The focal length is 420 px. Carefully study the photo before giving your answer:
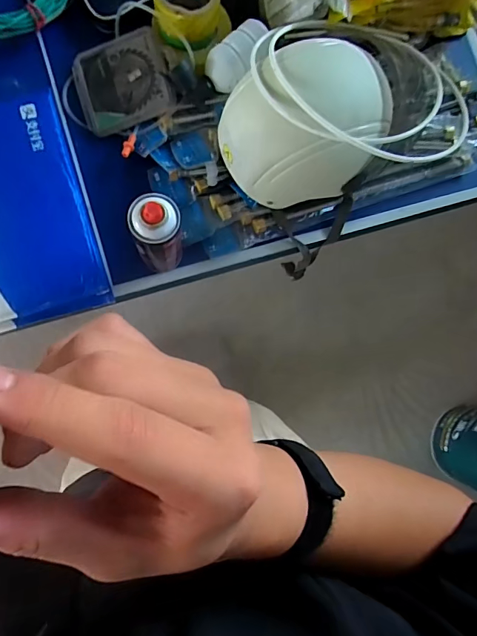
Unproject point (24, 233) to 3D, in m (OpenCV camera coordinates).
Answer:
(-0.319, -0.127, 0.629)

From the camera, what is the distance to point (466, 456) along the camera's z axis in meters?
1.34

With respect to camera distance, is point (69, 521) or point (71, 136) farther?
point (71, 136)

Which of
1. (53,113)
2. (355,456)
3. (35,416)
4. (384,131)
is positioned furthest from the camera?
(53,113)

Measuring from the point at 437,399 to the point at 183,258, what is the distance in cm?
126.5

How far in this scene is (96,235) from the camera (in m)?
0.66

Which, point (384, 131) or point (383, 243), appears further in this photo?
point (383, 243)

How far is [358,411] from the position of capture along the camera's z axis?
1.53m

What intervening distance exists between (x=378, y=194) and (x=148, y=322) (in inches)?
34.82

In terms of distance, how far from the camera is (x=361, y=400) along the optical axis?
1529mm

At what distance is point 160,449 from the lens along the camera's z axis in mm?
121

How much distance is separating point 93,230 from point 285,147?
0.32 m

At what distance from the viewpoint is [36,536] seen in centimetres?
12.8

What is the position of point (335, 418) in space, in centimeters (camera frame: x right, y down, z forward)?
(35.4, 36.5, 153.3)

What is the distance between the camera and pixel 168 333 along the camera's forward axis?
56.19 inches

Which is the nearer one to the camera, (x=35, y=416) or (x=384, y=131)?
(x=35, y=416)

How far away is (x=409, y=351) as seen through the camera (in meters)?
1.56

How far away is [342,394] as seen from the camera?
1535mm

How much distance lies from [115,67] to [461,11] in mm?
575

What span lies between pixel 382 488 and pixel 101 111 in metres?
0.67

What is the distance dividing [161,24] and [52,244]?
36.9cm

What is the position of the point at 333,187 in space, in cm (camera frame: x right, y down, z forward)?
(14.6, -20.0, 64.9)

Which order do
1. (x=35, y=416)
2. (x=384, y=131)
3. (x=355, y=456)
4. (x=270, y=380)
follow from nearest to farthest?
(x=35, y=416) < (x=355, y=456) < (x=384, y=131) < (x=270, y=380)
